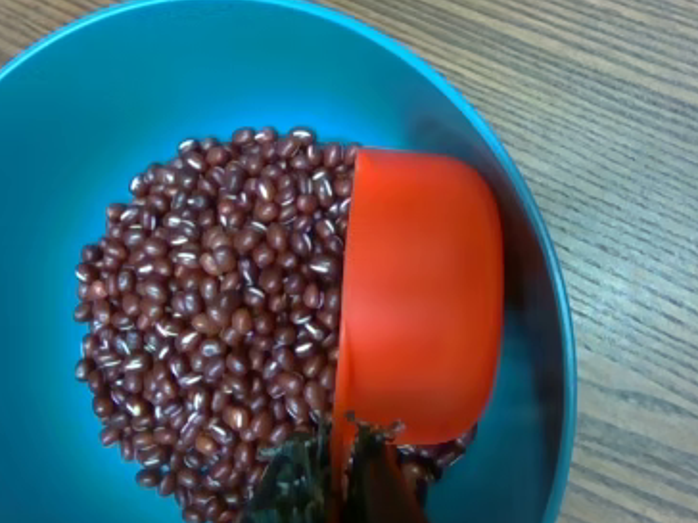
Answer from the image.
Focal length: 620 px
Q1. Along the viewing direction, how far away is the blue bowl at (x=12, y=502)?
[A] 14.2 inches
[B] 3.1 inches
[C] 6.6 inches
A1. C

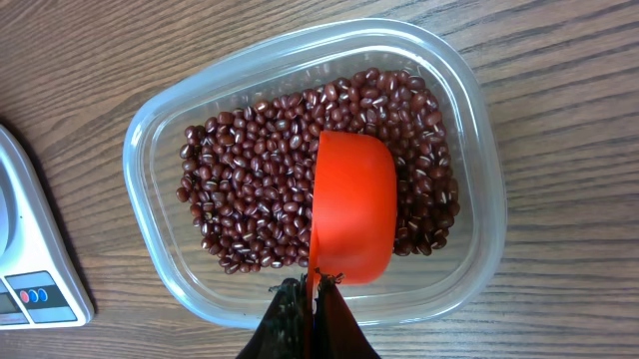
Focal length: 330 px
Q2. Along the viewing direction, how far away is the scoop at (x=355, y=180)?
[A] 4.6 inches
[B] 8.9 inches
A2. A

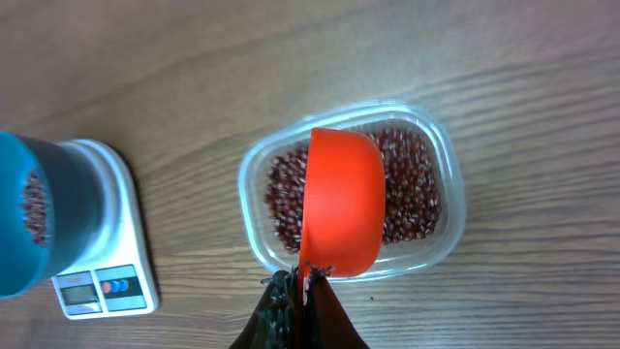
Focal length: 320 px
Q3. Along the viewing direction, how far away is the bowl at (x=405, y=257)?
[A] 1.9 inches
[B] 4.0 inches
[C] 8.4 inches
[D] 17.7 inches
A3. C

